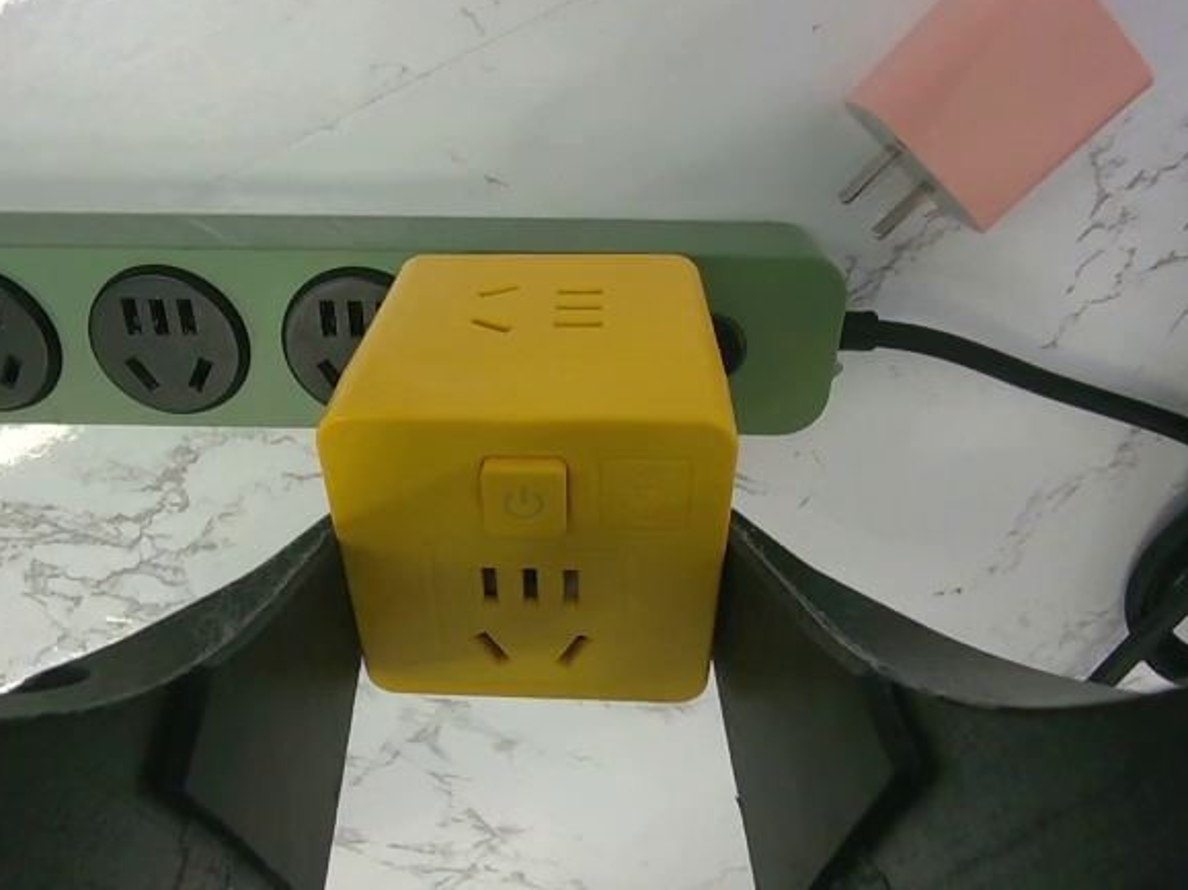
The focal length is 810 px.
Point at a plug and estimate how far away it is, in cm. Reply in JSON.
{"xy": [1016, 66], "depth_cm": 15.9}
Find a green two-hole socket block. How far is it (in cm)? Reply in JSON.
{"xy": [776, 290], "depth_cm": 17.9}
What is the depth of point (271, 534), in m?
0.25
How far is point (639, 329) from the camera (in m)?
0.13
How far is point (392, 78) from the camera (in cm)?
18.6
